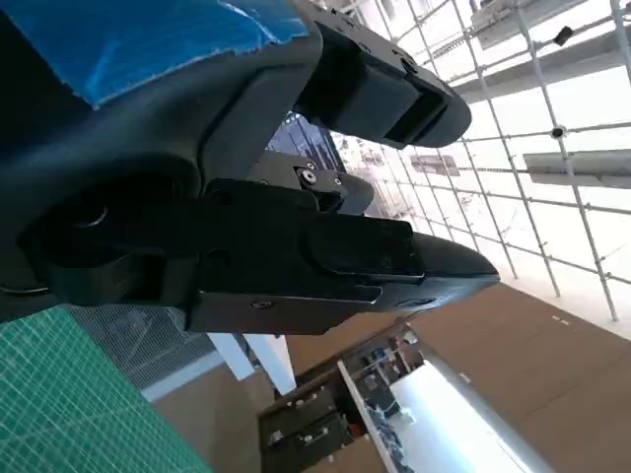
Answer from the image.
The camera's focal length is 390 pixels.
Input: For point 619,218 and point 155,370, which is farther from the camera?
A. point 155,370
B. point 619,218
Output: B.
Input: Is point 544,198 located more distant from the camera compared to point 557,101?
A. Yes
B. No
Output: A.
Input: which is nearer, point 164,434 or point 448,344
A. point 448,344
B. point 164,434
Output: B.
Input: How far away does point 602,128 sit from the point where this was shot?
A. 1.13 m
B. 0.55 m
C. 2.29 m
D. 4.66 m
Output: C.
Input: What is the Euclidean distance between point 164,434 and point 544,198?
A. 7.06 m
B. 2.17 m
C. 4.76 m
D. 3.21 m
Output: D.
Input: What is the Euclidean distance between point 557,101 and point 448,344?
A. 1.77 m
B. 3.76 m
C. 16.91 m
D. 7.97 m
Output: A.
